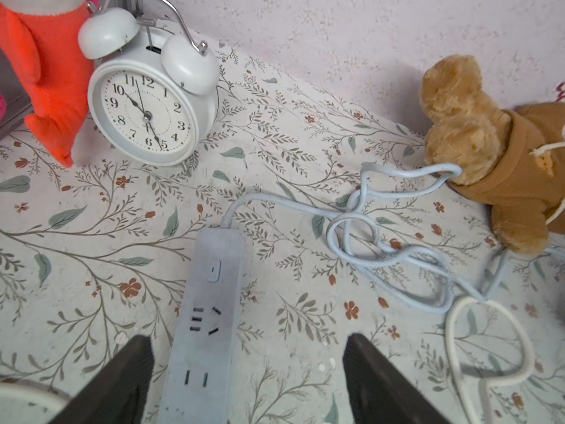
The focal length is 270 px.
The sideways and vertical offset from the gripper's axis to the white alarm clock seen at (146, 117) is 9.8cm left and 3.9cm up.
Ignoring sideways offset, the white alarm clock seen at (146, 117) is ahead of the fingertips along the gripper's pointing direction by 18.6cm.
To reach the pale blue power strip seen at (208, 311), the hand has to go left.
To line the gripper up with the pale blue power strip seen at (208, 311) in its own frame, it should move 3.6cm left and 8.3cm down.
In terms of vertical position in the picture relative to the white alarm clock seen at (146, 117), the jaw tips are further down.
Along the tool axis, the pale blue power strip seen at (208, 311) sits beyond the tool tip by 8.8cm.
